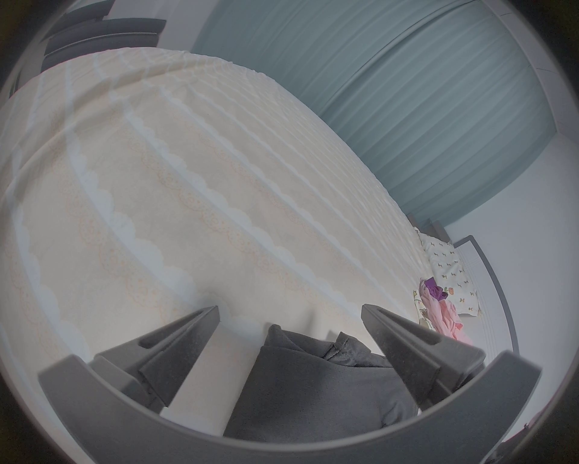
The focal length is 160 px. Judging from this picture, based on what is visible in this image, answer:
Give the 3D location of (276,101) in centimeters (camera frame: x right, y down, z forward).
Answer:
(-4.4, -47.2, 46.5)

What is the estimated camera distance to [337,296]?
0.17 m

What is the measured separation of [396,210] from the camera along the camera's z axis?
833 mm

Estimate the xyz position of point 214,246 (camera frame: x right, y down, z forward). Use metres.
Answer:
(-0.059, 0.012, 0.116)

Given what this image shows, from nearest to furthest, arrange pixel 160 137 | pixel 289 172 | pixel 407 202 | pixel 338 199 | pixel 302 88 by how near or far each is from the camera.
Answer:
pixel 160 137
pixel 289 172
pixel 338 199
pixel 302 88
pixel 407 202

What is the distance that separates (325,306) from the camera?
0.15 metres

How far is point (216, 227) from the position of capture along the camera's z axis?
12.4cm

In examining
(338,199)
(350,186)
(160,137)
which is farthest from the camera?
(350,186)

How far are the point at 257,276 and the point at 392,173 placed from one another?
150.1 cm

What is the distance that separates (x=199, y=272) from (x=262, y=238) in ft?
0.22

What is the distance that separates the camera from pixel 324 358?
108 millimetres

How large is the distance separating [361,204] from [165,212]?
0.43 metres

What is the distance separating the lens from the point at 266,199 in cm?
18.0

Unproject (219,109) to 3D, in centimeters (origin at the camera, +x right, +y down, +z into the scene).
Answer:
(-12.1, -21.6, 21.8)

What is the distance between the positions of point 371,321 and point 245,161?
20.9 cm

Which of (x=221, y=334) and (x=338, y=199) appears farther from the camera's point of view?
(x=338, y=199)

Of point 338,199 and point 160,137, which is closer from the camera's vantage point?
point 160,137

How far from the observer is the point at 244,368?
0.08m

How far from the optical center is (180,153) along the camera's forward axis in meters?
0.13

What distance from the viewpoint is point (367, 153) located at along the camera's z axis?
1154 millimetres

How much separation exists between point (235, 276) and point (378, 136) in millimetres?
1448

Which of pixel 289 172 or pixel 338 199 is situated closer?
pixel 289 172

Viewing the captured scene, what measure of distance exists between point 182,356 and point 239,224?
0.11 metres
